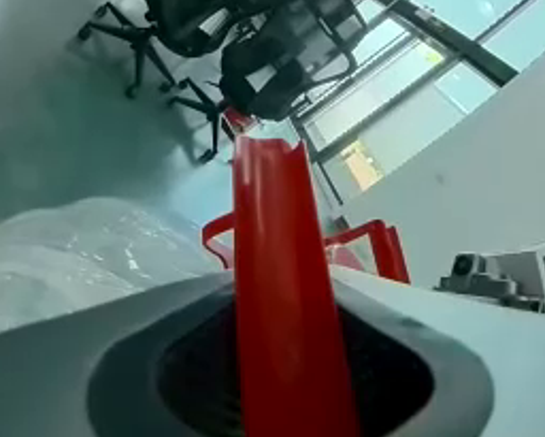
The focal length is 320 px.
Next: pixel (x=331, y=47) or pixel (x=422, y=131), which is closer to the camera? Answer in JSON.

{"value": "pixel (x=331, y=47)"}

What's the range from the camera to pixel (x=507, y=60)? (Unit: meters) Answer in JSON.

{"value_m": 3.01}

please estimate depth for pixel (x=171, y=67)
(Unit: meters) Answer in JSON.

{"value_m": 1.82}

For this image, determine the depth of pixel (x=390, y=69). (Unit: meters) Answer in JSON.

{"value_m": 4.04}

Depth to pixel (x=501, y=1), please. (Unit: meters) Answer in JSON.

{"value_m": 3.14}

